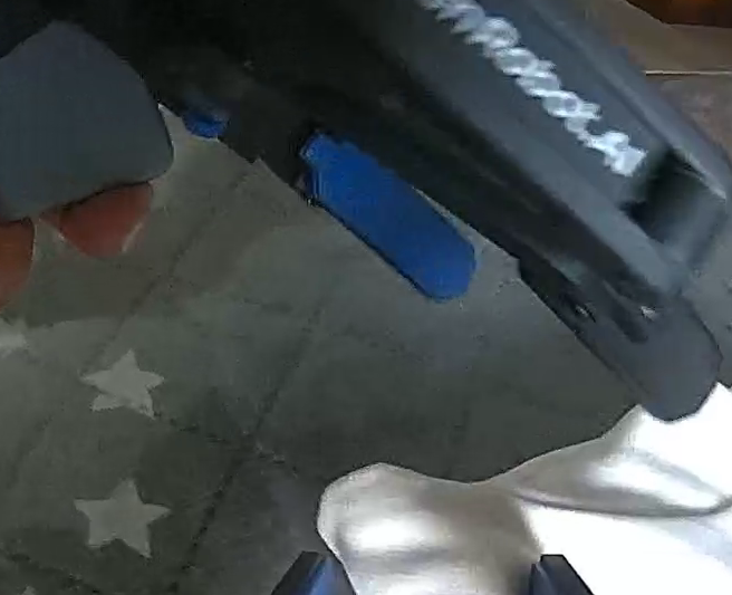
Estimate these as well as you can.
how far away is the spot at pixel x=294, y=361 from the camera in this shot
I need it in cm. 24.1 centimeters.
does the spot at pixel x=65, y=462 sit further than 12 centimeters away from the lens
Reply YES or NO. YES.
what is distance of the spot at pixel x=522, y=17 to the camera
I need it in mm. 89 millimeters.
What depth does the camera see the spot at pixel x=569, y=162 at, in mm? 96 millimeters.
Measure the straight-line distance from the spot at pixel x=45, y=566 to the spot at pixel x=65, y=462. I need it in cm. 3.1 centimeters.
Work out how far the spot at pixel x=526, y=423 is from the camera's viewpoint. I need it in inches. 9.3 inches.
